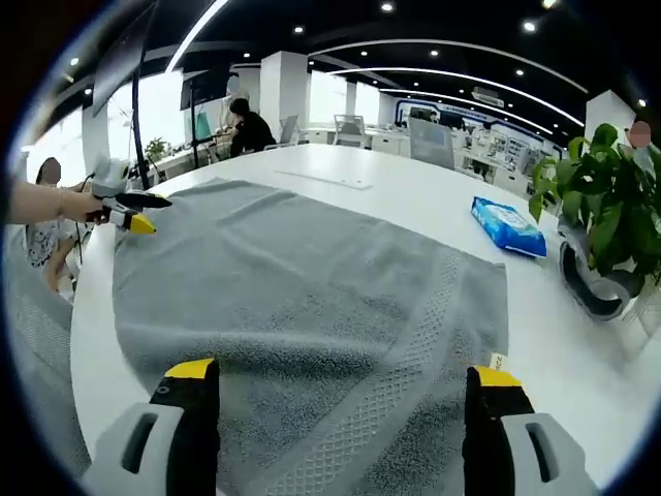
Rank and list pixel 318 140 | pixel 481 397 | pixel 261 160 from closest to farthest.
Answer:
pixel 481 397 → pixel 261 160 → pixel 318 140

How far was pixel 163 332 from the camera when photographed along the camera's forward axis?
0.13 metres

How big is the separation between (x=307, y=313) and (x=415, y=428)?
0.384ft

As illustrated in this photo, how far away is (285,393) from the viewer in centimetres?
11.5

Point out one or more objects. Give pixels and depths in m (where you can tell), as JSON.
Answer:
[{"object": "potted plant", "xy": [599, 207]}, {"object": "blue wipes pack", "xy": [508, 225], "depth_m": 0.261}, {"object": "woven band", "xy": [413, 341]}]

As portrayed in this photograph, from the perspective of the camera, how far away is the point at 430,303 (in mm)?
182

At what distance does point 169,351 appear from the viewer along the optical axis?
11.9 centimetres

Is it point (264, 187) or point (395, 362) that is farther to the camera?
point (264, 187)

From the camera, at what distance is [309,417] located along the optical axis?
10.3 centimetres

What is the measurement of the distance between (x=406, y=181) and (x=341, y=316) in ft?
1.52

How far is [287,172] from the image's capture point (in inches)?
21.21

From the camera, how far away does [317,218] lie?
0.31m

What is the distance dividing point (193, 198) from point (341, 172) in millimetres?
373

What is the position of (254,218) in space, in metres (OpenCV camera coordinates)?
(-0.125, -0.066, 0.303)

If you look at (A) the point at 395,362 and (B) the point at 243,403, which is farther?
(A) the point at 395,362

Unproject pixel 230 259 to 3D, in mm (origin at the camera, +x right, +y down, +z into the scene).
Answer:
(-119, -3, 220)

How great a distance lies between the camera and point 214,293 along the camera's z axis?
177 mm

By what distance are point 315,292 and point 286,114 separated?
4.18m
